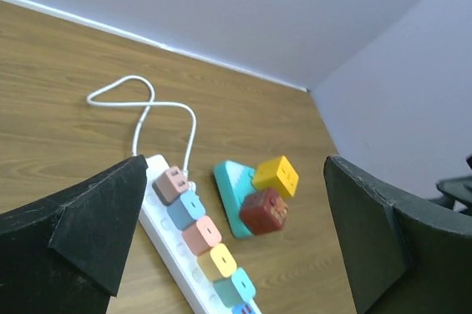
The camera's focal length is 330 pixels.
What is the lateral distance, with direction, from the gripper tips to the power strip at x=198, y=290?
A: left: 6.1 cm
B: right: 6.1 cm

A

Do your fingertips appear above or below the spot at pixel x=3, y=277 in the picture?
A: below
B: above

B

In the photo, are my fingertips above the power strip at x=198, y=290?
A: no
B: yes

B

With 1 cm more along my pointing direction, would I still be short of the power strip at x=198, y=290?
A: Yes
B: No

A

